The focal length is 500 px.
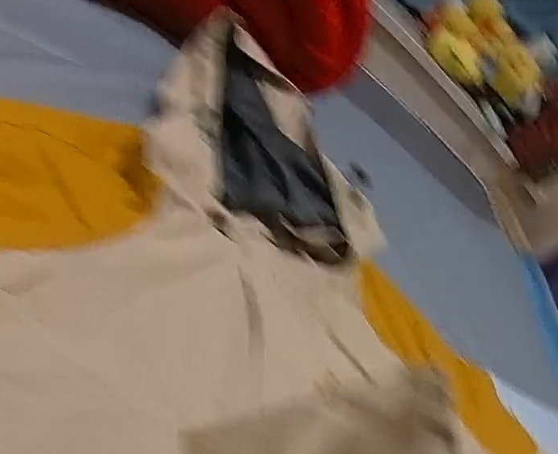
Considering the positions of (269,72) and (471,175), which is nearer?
(269,72)

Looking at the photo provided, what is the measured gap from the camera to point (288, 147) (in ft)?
1.617

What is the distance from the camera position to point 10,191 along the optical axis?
0.287m

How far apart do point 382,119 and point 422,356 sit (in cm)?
61.1

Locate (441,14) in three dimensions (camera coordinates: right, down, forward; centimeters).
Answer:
(41.8, -61.3, 124.0)

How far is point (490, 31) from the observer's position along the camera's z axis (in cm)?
123.4

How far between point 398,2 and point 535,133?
648 millimetres

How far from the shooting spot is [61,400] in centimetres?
22.6

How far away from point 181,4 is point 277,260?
0.339m

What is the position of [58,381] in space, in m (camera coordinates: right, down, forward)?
(-0.117, 0.073, 0.232)

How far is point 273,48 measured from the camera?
1.941ft

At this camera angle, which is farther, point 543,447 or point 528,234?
point 528,234

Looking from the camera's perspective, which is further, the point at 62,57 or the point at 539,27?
the point at 539,27

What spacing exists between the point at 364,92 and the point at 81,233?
0.840m

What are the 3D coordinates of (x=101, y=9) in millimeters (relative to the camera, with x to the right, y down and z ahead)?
(-205, -264, 514)

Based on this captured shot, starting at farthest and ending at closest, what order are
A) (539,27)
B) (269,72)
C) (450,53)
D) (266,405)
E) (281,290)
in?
(539,27) > (450,53) > (269,72) > (281,290) > (266,405)

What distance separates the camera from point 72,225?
0.306 metres

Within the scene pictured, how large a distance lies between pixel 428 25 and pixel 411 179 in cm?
67.7

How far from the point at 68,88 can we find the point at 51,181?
4.95 inches

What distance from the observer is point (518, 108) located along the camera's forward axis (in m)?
1.349

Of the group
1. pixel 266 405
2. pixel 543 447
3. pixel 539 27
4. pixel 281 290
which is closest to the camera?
pixel 266 405

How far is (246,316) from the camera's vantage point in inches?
14.43

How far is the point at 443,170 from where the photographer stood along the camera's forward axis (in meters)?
1.140
